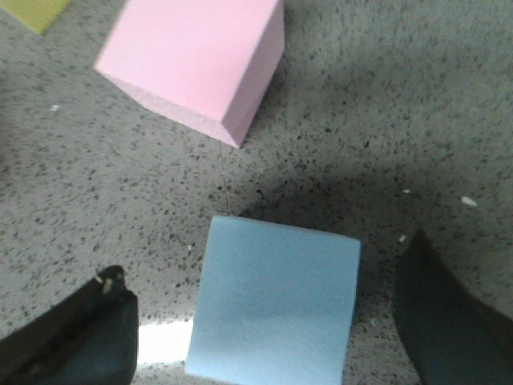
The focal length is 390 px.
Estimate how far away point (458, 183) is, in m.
0.204
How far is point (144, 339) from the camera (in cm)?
21.2
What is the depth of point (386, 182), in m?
0.208
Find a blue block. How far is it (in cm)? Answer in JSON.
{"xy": [275, 306], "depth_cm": 14.8}
